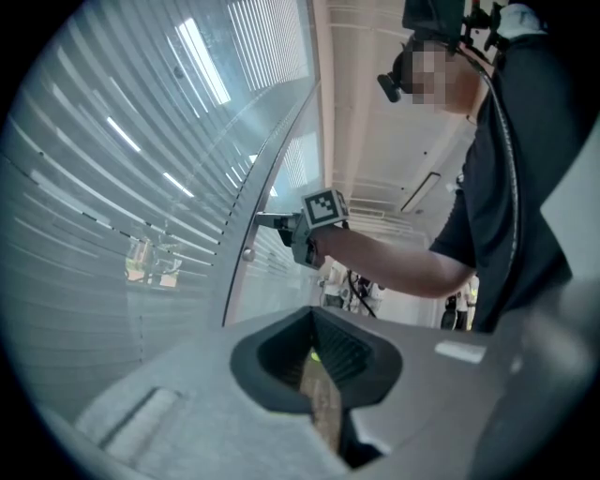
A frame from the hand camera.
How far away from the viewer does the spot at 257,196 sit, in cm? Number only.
36.8
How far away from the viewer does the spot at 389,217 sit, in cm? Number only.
375.6
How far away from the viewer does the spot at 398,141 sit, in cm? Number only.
196.6
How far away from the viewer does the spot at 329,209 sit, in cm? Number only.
24.0
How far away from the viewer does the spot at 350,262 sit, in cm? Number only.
27.1
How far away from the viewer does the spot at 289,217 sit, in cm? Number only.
27.8
